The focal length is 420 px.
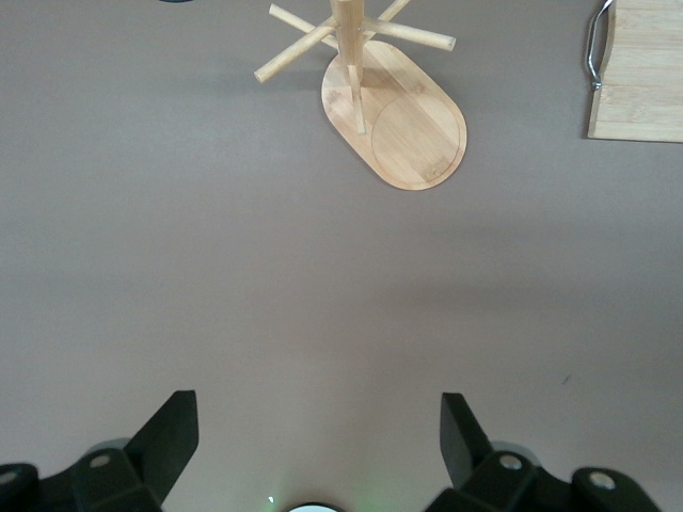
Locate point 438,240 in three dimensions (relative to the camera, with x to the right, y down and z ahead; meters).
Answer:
(0.134, -0.029, 0.596)

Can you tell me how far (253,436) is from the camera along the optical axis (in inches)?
26.53

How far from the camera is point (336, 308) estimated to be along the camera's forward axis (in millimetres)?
623

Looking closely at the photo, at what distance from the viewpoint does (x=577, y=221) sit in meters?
0.584

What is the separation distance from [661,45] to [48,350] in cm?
97.4

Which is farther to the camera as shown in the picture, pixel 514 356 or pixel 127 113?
pixel 514 356

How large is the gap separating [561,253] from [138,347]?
25.89 inches

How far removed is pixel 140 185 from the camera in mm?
594

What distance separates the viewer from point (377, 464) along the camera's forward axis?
677 millimetres

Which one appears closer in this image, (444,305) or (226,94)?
(226,94)

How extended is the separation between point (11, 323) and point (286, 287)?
17.44 inches

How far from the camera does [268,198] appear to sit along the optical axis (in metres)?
0.592

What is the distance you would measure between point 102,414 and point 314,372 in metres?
0.360

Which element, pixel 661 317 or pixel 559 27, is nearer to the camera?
pixel 559 27

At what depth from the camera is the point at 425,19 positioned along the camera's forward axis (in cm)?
53.7

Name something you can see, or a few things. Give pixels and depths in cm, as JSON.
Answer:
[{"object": "rack", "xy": [411, 123], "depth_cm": 55.4}]

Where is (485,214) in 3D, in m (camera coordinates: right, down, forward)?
(0.199, -0.065, 0.587)

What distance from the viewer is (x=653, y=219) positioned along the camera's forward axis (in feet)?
1.904
